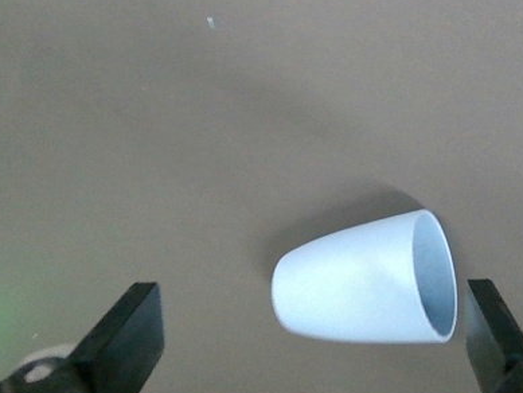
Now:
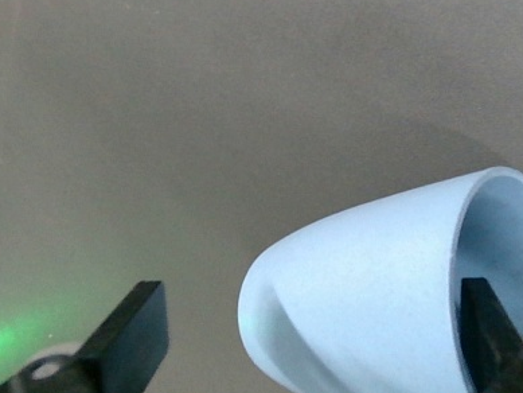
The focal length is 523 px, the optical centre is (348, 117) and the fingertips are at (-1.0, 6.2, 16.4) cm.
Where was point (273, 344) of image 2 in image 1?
[304, 329]
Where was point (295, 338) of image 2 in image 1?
[316, 325]
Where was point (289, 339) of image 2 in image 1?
[313, 326]
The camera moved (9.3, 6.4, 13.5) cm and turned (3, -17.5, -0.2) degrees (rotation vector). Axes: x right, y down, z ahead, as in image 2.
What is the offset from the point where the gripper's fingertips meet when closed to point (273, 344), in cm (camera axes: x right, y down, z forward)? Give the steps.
Same point in image 1: (304, 329)
Lens distortion: small
With the camera's turn undone = (304, 329) rotated by (-3, 17.5, 0.2) degrees = (466, 367)
Shift in x = 466 - 273 = 193 px
Pixels from centre = 466 - 348 = 118 px
Depth = (focal length * move right - pixels from centre * move ahead) / shift = (523 * 9.3 - 118 * 13.5) / 193 = (4863.9 - 1593) / 193 = 3270.9 / 193 = 16.9 cm
Right of the camera = (x - centre x) * depth / focal length = (273 - 348) * 16.9 / 523 = -2.4 cm
Down from the camera = (y - centre y) * depth / focal length = (344 - 117) * 16.9 / 523 = 7.3 cm
Offset = (right, down, depth) - fingertips = (-2.4, 7.3, 16.9) - (-1.0, 6.2, 16.4) = (-1.4, 1.1, 0.5) cm
If I closed now, would that point be between the fingertips? maybe
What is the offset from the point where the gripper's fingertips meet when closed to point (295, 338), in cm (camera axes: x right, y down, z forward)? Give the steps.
Same point in image 1: (316, 325)
Lens distortion: small
With the camera's turn undone = (316, 325) rotated by (-3, 17.5, 0.2) degrees = (479, 364)
Shift in x = 479 - 295 = 184 px
Pixels from centre = 479 - 348 = 131 px
Depth = (focal length * move right - pixels from centre * move ahead) / shift = (523 * 9.3 - 131 * 13.5) / 184 = (4863.9 - 1768.5) / 184 = 3095.4 / 184 = 16.8 cm
Right of the camera = (x - centre x) * depth / focal length = (295 - 348) * 16.8 / 523 = -1.7 cm
Down from the camera = (y - centre y) * depth / focal length = (338 - 117) * 16.8 / 523 = 7.1 cm
Offset = (right, down, depth) - fingertips = (-1.7, 7.1, 16.8) - (-1.0, 6.2, 16.4) = (-0.7, 0.9, 0.4) cm
If I closed now, would that point be between the fingertips? yes
